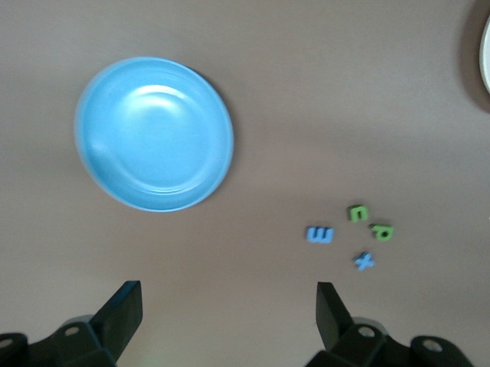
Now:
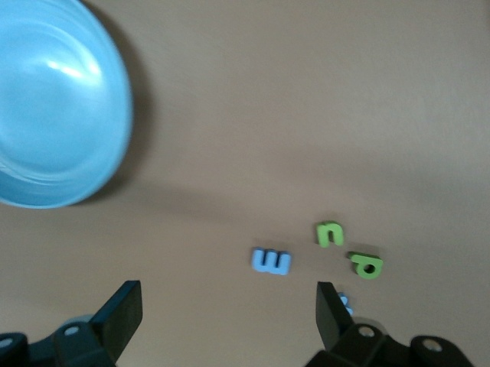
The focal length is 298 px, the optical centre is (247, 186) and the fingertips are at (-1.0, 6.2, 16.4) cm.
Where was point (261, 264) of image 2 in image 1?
[313, 237]
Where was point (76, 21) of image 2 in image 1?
[191, 85]
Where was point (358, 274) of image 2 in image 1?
[377, 238]
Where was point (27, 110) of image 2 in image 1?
[150, 144]
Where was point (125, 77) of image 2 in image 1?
[230, 119]
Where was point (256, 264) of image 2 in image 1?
[309, 238]
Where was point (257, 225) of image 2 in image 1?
[310, 211]
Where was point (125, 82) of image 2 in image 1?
[229, 121]
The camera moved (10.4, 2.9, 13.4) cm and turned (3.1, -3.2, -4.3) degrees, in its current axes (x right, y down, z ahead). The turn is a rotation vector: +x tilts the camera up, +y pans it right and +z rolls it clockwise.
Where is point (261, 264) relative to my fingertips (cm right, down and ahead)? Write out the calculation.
Same point in image 1: (313, 237)
Lens distortion: small
With the camera's turn undone = (313, 237) rotated by (-3.1, 3.2, 4.3) degrees = (327, 260)
Disparity in x = 327 − 261 = 66 px
Pixels from centre = 327 − 247 = 80 px
Depth = (focal length × move right − pixels from centre × move ahead) / disparity = (298 × 10.4 − 80 × 13.4) / 66 = (3099.2 − 1072) / 66 = 2027.2 / 66 = 30.7 cm
Right of the camera = (x − centre x) × depth / focal length = (261 − 247) × 30.7 / 298 = 1.4 cm
Down from the camera = (y − centre y) × depth / focal length = (264 − 186) × 30.7 / 298 = 8.0 cm
From the fingertips = (right, down, depth) − fingertips = (1.4, 8.0, 30.7) − (-1.0, 6.2, 16.4) = (2.4, 1.8, 14.3) cm
If I closed now, would that point be between the fingertips? no
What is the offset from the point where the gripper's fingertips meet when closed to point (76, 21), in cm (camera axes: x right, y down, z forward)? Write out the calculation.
Same point in image 1: (191, 85)
Lens distortion: small
With the camera's turn undone = (191, 85) rotated by (-3.1, 3.2, 4.3) degrees = (216, 100)
Disparity in x = 216 − 76 = 140 px
Pixels from centre = 216 − 247 = -31 px
Depth = (focal length × move right − pixels from centre × move ahead) / disparity = (298 × 10.4 − (-31) × 13.4) / 140 = (3099.2 − (-415.4)) / 140 = 3514.6 / 140 = 25.1 cm
Right of the camera ≈ -14.6 cm
Down from the camera ≈ -14.1 cm
From the fingertips = (right, down, depth) − fingertips = (-14.6, -14.1, 25.1) − (-1.0, 6.2, 16.4) = (-13.6, -20.3, 8.7) cm
If I closed now, would that point be between the fingertips? no
